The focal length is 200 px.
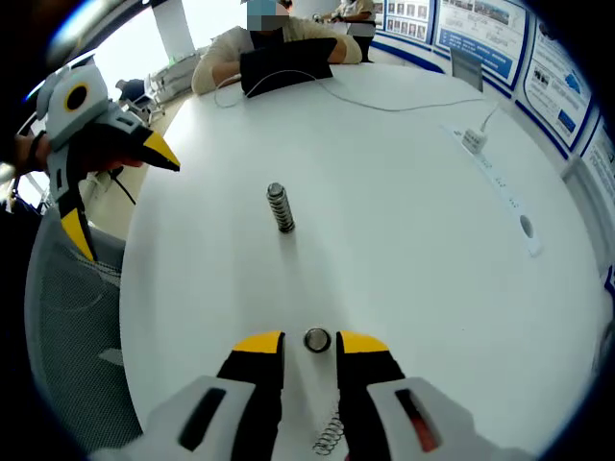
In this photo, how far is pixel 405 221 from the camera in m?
0.193

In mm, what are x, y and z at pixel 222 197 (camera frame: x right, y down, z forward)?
(-107, -49, 223)

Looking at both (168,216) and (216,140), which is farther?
(216,140)

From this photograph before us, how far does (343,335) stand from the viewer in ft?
0.317

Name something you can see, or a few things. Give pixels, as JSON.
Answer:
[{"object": "bare pin", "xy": [316, 338]}]

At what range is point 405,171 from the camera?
225mm

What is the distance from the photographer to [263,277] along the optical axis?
0.176 metres

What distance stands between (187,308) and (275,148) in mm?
228

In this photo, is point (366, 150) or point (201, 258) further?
point (366, 150)

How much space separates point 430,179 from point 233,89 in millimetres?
535

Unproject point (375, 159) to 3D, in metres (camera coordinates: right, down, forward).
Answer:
(0.081, -0.100, 0.236)

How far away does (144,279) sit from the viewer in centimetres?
17.9

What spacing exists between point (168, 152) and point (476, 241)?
332 millimetres

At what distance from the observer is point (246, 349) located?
0.278 feet

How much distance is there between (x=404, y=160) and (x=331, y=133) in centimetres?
11.2

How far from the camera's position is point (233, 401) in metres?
0.048

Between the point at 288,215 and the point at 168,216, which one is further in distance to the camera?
the point at 168,216

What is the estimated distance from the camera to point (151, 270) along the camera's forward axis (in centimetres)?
18.4
